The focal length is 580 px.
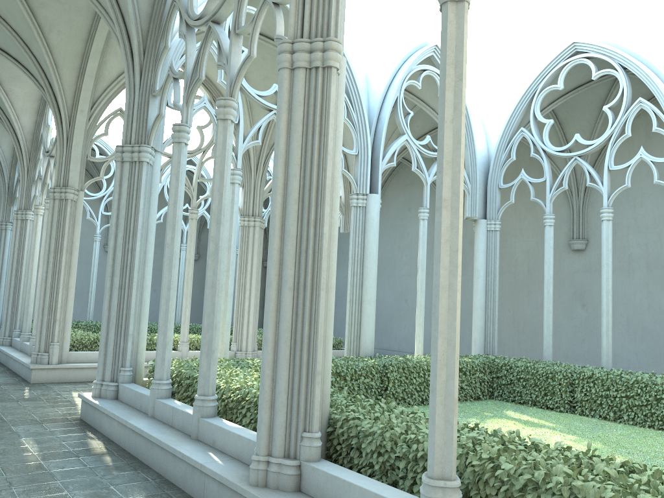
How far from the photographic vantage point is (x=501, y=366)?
1198 centimetres

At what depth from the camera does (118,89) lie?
13.2 metres

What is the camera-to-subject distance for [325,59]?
192 inches

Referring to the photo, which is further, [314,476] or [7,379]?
[7,379]

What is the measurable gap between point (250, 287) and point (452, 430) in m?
11.7

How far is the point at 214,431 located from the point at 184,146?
11.9 ft

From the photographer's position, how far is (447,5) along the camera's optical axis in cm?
376

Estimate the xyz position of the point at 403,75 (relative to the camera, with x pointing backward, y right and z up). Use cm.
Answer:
(-1211, 151, 365)

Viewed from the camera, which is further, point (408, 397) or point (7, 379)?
point (7, 379)

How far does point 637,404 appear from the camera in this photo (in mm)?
9615

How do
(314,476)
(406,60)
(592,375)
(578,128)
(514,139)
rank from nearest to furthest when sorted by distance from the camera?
1. (314,476)
2. (592,375)
3. (406,60)
4. (514,139)
5. (578,128)

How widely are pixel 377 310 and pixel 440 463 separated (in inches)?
767

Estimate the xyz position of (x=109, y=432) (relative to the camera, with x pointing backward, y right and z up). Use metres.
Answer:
(-7.37, -2.85, -2.35)

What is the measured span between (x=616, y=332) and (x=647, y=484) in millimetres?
13256

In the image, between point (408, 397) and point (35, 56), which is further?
point (35, 56)

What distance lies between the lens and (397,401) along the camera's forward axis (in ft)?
33.8

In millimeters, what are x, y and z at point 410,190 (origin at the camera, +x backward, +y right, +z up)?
(-22077, 3000, 2228)

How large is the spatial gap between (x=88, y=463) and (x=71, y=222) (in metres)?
7.39

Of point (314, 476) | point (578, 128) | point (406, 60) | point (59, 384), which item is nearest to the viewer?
point (314, 476)

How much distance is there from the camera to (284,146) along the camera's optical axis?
4876mm

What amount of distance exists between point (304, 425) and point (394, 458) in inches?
30.0

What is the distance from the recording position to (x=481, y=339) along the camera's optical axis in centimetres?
1335

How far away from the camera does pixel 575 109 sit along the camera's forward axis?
15.4m
